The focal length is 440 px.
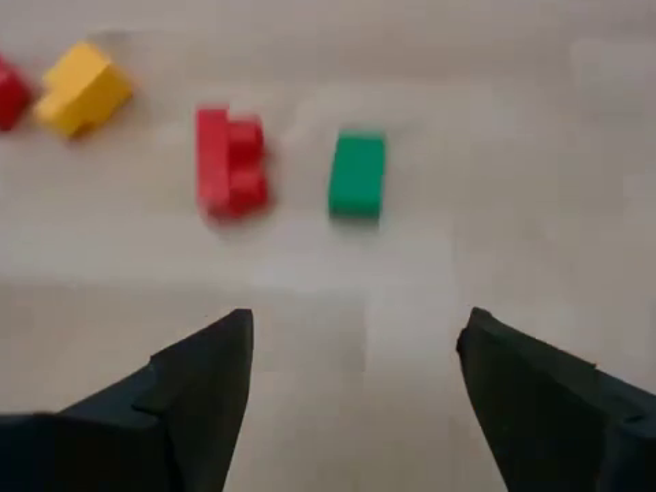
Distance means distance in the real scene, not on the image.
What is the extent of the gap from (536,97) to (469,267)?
122 millimetres

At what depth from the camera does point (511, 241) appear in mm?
262

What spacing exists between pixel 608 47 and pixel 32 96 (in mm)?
403

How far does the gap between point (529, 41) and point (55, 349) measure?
0.366 meters

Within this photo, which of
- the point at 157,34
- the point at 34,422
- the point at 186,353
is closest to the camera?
the point at 34,422

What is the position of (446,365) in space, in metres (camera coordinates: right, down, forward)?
(0.065, 0.066, 0.246)

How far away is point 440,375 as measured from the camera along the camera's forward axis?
0.804 ft

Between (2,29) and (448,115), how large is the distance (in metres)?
0.357

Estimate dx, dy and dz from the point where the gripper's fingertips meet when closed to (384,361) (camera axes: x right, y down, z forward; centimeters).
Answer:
(2.3, 4.6, 14.1)

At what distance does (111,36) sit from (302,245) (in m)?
0.228

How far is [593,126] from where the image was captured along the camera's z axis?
27.6 cm

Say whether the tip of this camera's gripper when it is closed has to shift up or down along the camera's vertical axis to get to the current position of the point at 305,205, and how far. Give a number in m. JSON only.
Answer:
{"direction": "up", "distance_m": 0.044}

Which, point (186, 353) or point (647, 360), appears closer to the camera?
point (186, 353)

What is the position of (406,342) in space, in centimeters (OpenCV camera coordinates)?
(4.4, 5.5, 25.2)

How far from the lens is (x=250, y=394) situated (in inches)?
9.93

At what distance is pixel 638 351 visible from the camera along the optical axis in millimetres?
238

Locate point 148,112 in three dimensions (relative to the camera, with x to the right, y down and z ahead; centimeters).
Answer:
(-12.8, -9.5, 31.2)

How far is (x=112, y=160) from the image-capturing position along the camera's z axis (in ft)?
0.999

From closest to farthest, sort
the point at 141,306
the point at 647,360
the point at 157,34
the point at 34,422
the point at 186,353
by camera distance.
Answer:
the point at 34,422 → the point at 186,353 → the point at 647,360 → the point at 141,306 → the point at 157,34

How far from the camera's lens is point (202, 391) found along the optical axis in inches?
2.72

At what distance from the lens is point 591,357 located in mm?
240

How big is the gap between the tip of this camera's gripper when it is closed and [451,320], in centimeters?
15.8

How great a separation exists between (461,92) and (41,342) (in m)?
0.314

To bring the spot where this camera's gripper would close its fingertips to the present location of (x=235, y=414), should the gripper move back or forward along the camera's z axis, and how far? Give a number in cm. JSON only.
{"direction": "back", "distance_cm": 2.1}

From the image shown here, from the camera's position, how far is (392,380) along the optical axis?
0.809 ft

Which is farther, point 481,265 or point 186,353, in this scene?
point 481,265

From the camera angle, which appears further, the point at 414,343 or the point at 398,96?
the point at 398,96
